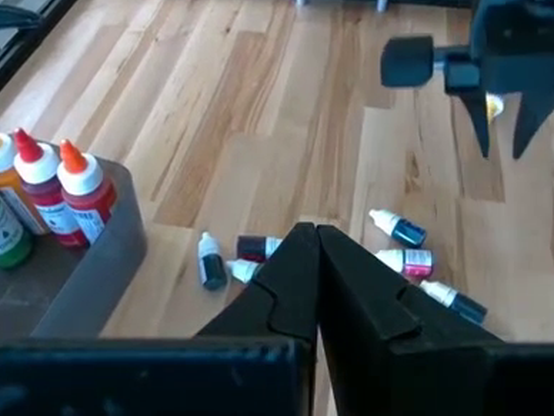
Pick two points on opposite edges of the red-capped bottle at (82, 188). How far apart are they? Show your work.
True size ≈ 3.3 cm
Edges: (64, 199), (105, 176)
Apparent size = √((105 − 64)² + (199 − 176)²) = 47 px
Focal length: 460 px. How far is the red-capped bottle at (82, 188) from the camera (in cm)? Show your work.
Distance from the camera = focal length × true size ÷ apparent size = 460 × 3.3 ÷ 47 = 32.3 cm
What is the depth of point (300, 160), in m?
0.443
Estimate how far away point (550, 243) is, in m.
0.377
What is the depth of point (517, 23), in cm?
29.6
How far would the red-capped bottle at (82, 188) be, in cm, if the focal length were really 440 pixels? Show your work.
Distance from the camera = focal length × true size ÷ apparent size = 440 × 3.3 ÷ 47 = 30.9 cm
